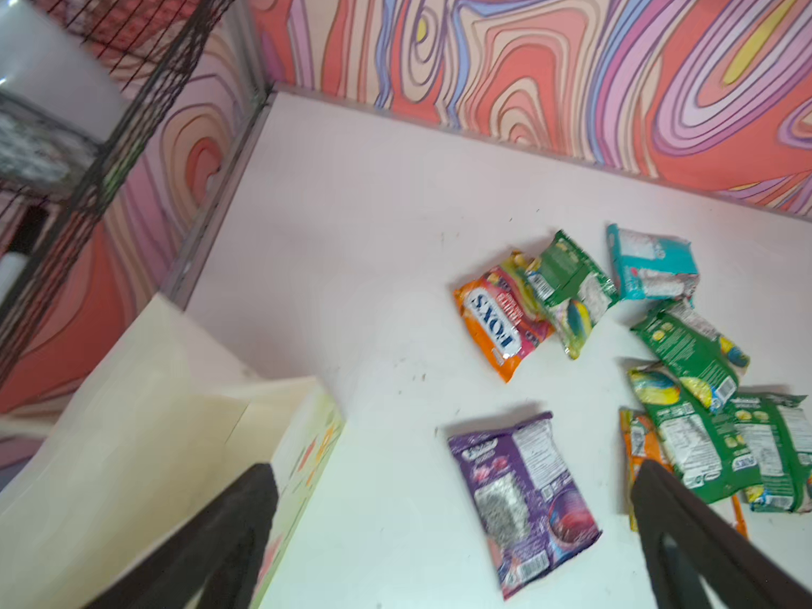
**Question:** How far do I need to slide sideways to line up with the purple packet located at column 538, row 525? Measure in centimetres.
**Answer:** About 10.3 centimetres right.

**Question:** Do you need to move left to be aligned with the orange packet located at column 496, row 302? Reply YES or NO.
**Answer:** NO.

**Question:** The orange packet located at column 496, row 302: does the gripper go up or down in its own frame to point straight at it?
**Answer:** It's down in the gripper's frame.

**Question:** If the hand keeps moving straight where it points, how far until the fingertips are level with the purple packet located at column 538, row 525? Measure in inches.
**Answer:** The purple packet located at column 538, row 525: 7.1 inches.

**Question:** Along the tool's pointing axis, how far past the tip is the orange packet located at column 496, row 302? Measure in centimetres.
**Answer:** Something like 36.3 centimetres.

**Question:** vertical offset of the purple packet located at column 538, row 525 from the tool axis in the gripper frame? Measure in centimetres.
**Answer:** The gripper should go 31.5 centimetres down.

